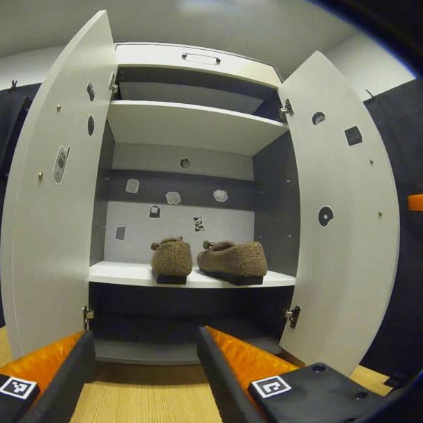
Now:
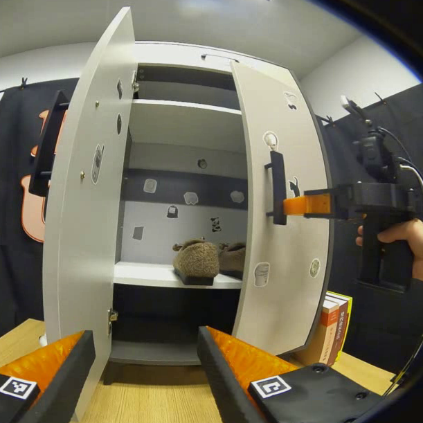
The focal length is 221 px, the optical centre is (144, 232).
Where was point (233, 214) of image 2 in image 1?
[217, 214]
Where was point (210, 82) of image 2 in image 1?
[193, 81]
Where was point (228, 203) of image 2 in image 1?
[211, 203]
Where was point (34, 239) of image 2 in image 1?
hidden
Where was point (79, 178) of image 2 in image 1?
[37, 179]
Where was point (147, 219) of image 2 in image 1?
[129, 219]
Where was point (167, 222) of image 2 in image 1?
[149, 222]
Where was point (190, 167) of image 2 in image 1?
[173, 166]
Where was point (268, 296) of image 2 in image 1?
moved
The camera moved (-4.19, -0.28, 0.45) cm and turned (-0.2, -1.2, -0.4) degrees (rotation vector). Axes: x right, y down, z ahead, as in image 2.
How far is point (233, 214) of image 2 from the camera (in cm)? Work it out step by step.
Match in image 1: (217, 214)
Lens distortion: too large to triangulate
Depth ≈ 71.6 cm
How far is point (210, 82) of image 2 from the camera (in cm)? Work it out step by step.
Match in image 1: (193, 81)
Lens distortion: too large to triangulate
Depth ≈ 50.3 cm
